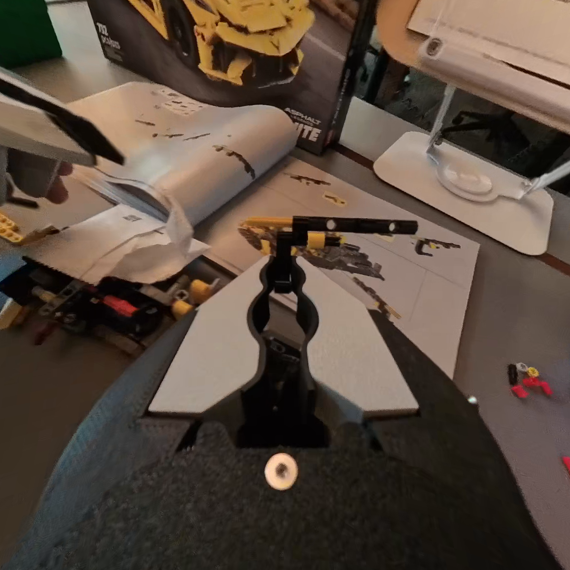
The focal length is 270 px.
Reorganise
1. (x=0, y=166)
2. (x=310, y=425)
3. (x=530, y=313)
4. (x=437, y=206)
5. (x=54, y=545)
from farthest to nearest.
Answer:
(x=437, y=206)
(x=530, y=313)
(x=310, y=425)
(x=0, y=166)
(x=54, y=545)

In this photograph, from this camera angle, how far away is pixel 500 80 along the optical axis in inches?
8.57

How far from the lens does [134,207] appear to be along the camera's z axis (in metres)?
0.256

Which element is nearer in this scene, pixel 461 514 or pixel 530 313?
pixel 461 514

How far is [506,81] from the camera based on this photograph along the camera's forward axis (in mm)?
216

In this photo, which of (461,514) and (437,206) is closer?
(461,514)

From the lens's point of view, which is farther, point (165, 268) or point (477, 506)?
point (165, 268)

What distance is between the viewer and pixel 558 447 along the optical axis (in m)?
0.196

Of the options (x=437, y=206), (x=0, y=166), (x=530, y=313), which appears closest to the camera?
(x=0, y=166)

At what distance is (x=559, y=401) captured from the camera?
216mm

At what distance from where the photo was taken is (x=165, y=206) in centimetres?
21.9

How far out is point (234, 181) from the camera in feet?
0.866

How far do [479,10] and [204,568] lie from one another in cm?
36.3

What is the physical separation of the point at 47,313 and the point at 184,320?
14.3cm

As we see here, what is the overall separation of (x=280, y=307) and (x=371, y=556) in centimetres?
19.0

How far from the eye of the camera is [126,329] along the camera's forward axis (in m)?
0.185

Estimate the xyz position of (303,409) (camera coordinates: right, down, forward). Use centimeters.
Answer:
(1.1, 8.1, 17.6)

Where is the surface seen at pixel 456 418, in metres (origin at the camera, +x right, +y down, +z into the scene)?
(0.039, 0.031, 0.062)

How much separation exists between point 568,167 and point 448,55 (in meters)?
0.183

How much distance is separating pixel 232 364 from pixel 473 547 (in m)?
0.058

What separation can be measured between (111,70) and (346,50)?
364 millimetres

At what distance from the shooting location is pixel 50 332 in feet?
0.584

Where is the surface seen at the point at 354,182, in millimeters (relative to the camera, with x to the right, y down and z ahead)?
(86, -129, 338)
